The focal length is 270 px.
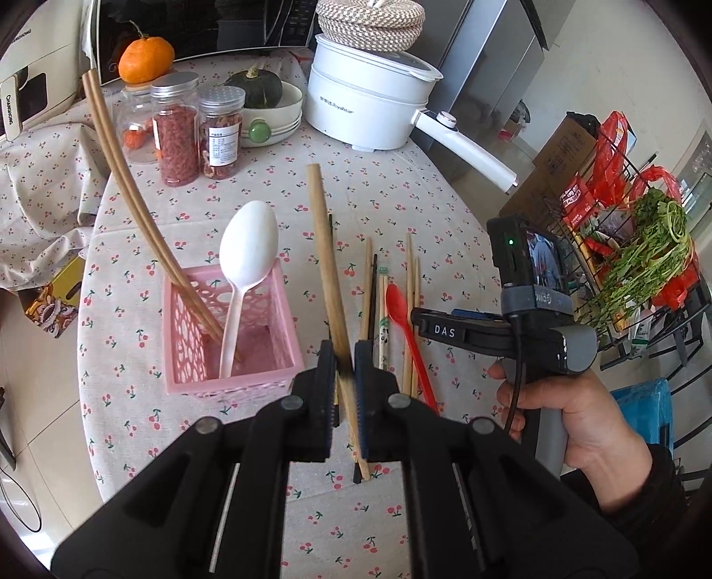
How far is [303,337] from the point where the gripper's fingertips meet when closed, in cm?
12.7

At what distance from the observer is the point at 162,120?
0.218m

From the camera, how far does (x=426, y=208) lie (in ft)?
1.353

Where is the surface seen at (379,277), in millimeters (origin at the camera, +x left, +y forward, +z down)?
(-41, 311, -3)

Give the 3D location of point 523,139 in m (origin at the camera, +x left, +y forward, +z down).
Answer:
(-1.758, 2.004, -1.377)

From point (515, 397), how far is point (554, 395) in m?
0.031

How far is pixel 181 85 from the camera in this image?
195 millimetres

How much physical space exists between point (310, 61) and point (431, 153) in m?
0.418

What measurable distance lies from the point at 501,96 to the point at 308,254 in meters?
0.904

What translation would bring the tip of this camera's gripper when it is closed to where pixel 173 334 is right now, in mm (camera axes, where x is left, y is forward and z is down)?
(96, 0, -4)

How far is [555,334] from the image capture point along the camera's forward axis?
0.130m

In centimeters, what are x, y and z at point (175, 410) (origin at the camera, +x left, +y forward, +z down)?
(14.3, 18.0, 11.1)

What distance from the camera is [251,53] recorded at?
42.2cm

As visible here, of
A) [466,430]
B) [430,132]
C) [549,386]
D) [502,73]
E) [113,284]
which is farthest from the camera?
[502,73]

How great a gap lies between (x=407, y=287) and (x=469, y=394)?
0.469 ft

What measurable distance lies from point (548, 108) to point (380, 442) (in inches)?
116.51

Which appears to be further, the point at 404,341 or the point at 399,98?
the point at 399,98

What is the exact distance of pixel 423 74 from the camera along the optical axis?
12.42 inches

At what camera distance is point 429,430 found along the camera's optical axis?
63 millimetres

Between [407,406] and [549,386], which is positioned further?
[549,386]

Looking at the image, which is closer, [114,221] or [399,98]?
[114,221]

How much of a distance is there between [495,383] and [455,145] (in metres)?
0.367

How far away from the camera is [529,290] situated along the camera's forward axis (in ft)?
0.493

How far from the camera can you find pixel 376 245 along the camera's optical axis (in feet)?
1.116

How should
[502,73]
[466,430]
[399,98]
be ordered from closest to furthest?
[466,430]
[399,98]
[502,73]

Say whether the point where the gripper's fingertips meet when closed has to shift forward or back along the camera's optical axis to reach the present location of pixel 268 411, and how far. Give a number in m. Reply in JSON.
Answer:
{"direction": "back", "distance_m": 0.059}

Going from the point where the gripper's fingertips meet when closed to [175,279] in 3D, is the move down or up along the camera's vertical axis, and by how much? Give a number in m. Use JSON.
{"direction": "up", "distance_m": 0.035}
